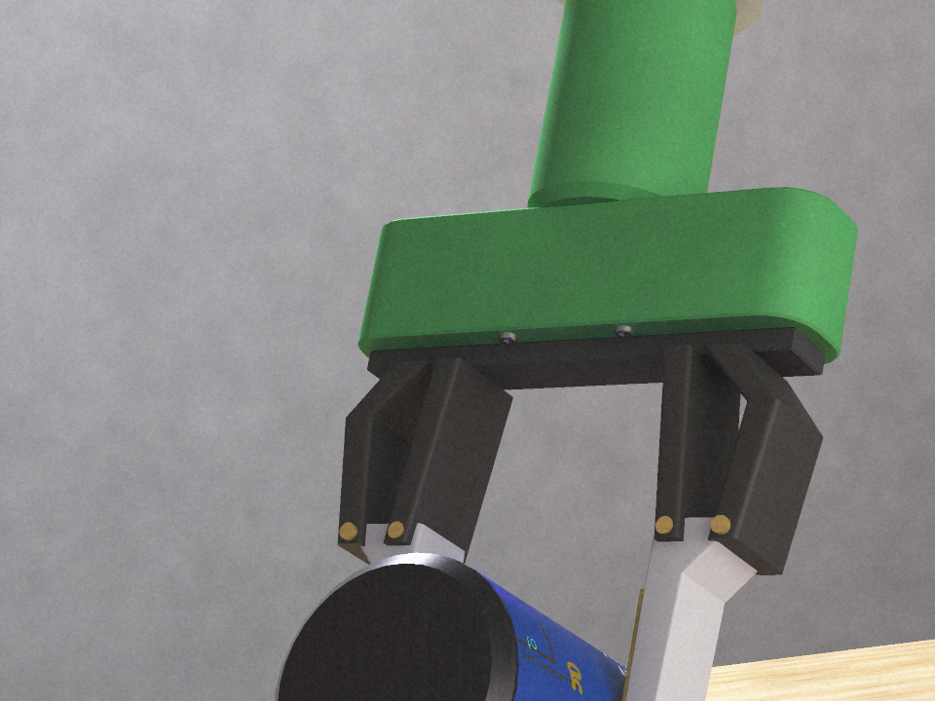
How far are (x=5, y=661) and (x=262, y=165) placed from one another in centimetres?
58.7

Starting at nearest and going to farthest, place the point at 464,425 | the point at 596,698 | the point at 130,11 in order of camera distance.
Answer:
the point at 596,698, the point at 464,425, the point at 130,11

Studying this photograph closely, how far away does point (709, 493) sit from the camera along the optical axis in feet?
2.47

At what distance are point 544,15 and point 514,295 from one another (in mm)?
2527

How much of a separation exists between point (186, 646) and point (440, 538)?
2561mm

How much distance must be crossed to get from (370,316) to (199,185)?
2411 mm

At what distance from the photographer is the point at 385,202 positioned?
129.06 inches

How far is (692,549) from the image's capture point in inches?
28.96

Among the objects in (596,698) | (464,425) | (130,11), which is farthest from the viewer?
(130,11)

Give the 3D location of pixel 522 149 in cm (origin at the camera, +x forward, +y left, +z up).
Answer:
(331.7, -5.9, 21.5)

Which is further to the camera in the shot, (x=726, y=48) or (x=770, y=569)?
(x=726, y=48)

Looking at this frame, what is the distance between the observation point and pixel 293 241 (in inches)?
128.09

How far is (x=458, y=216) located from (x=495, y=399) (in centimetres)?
4.9

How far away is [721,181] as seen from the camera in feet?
11.17

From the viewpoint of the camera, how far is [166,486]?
128.67 inches

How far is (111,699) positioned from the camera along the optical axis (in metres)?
3.30

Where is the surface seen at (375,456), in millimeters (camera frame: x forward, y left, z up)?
(800, 24, -27)

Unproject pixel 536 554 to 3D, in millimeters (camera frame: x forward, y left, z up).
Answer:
(3434, -76, -226)

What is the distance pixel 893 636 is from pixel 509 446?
55.3cm

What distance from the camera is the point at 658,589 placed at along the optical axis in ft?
2.42

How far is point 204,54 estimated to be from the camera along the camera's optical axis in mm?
3174

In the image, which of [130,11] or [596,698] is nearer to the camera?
[596,698]

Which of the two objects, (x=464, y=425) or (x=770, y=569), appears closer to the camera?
(x=770, y=569)
